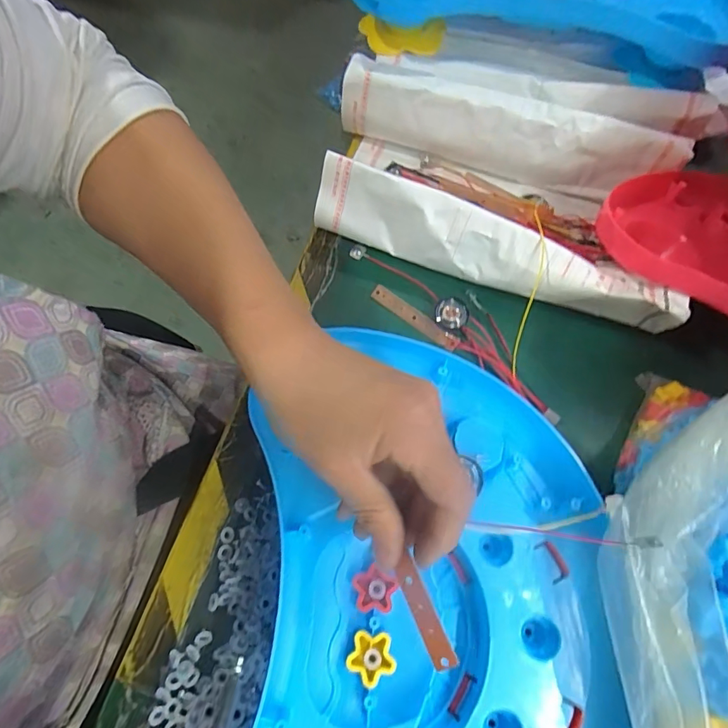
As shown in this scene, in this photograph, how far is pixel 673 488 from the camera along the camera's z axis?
0.22 metres

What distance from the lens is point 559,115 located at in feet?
1.29

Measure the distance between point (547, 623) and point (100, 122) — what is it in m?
0.38

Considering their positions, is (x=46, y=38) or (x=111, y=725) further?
(x=111, y=725)

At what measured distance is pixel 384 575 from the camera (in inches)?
10.71

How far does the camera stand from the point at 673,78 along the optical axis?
1.335 feet

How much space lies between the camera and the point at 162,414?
13.53 inches

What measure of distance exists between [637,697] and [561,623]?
0.165 ft

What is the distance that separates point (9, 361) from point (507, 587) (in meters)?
0.27

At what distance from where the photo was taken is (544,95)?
402mm

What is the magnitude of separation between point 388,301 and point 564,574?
8.99 inches

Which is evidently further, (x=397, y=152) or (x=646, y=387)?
(x=397, y=152)

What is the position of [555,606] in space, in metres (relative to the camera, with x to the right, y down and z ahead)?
(0.111, 0.140, 0.265)

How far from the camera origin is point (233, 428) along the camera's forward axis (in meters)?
0.34

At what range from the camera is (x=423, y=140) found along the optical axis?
0.44m

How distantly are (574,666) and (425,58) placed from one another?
0.49 m

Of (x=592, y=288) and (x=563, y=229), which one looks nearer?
(x=592, y=288)

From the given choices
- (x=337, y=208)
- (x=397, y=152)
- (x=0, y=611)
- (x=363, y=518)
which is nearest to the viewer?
(x=0, y=611)

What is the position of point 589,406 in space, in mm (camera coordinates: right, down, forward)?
(178, 34, 363)

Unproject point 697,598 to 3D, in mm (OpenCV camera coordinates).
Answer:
(165, 116, 227)

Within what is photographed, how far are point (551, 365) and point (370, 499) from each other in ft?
0.74

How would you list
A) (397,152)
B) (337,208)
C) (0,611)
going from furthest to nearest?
1. (397,152)
2. (337,208)
3. (0,611)

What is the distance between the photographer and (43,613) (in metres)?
0.18
